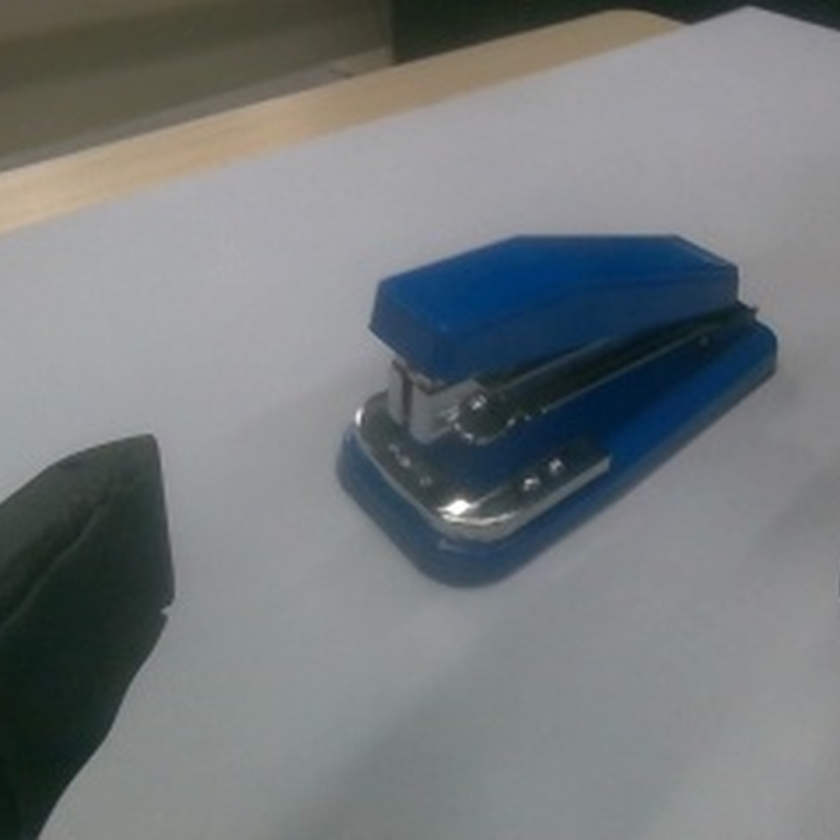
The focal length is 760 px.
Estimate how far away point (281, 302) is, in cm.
25.4
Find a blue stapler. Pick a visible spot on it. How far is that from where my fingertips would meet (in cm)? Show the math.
Where the fingertips would meet: at (492, 470), depth: about 11.4 cm
Blue stapler: at (579, 341), depth: about 17.8 cm
Forward = object depth - fingertip depth = 17.8 - 11.4 = 6.4 cm
Right of the fingertips: about 2.6 cm
Down from the fingertips: about -2.6 cm
Distance = sqrt(forward^2 + right^2 + down^2) = sqrt(6.4^2 + 2.6^2 + (-2.6)^2) = 7.4 cm
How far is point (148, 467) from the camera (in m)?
0.083
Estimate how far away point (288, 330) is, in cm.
24.3
